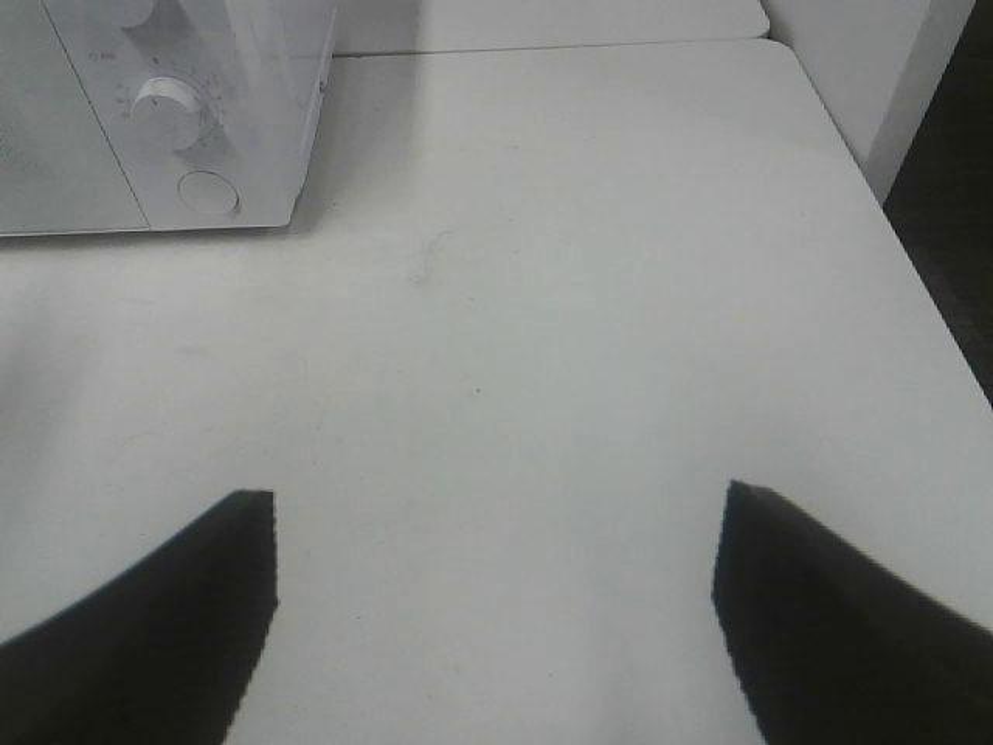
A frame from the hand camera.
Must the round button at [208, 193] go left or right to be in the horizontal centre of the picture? right
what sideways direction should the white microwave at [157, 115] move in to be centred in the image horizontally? right
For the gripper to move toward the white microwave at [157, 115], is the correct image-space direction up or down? up
